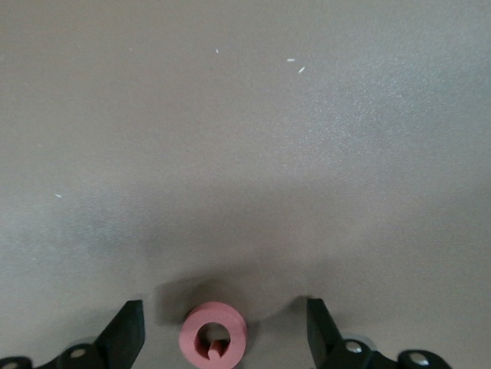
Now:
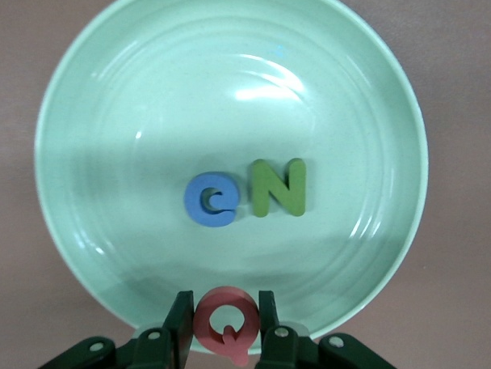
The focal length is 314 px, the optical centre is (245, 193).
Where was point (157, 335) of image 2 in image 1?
on the gripper
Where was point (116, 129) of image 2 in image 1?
out of view
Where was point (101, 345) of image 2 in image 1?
on the gripper
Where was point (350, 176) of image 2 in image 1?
out of view
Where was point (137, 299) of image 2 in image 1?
out of view
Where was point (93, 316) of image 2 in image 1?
out of view
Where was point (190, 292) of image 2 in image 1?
on the gripper
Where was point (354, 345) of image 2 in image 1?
on the gripper
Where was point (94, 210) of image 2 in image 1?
out of view
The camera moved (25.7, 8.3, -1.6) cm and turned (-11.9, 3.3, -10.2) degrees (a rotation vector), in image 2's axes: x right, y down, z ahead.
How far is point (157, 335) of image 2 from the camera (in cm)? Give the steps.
Match in image 1: it moves with the camera, so can't triangulate
Depth by eye ~ 11.6 cm
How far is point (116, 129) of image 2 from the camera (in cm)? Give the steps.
Match in image 1: out of view, so can't triangulate
Depth by eye ~ 17.4 cm
